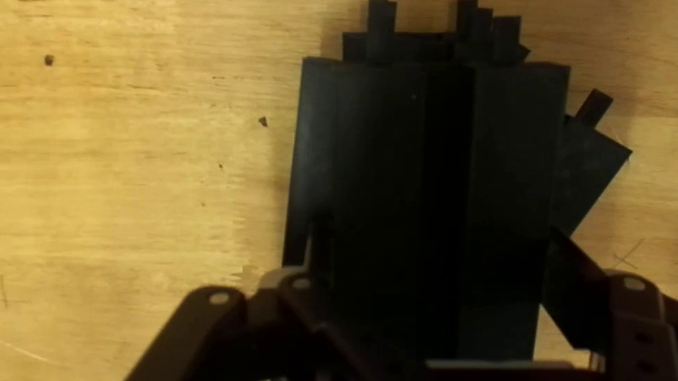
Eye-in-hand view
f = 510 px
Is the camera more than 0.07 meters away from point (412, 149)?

Yes.

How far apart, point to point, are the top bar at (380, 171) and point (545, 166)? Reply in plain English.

Measured point to point, the top bar at (380, 171) and point (545, 166) are 0.047 meters apart.

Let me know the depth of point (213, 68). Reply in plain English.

Along the camera's viewing axis, point (213, 68) is 0.212 meters out.

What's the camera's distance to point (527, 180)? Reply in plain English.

In this image, the depth of point (527, 180) is roughly 0.144 meters.

